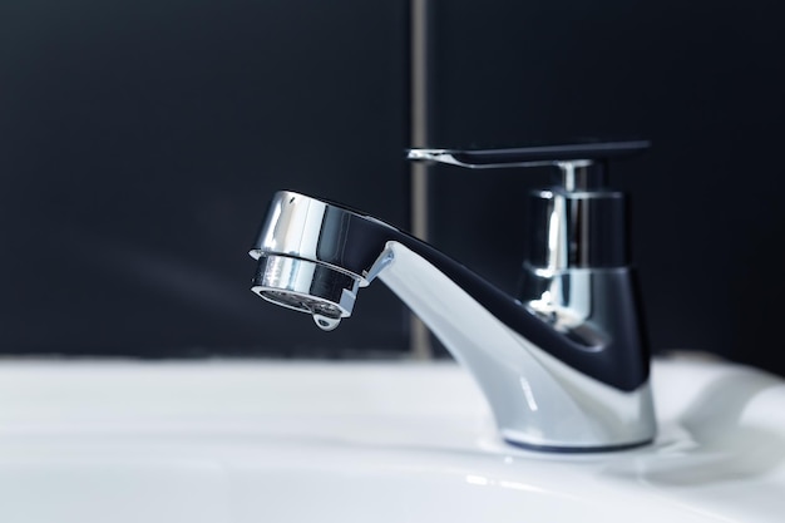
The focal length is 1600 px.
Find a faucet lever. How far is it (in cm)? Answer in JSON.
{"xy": [542, 156], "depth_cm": 48.5}
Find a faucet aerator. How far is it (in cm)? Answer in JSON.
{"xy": [306, 287], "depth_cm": 44.3}
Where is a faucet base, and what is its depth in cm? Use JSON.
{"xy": [578, 448], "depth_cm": 50.0}
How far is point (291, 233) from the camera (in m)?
0.445
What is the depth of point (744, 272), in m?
0.575
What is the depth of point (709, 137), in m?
0.570
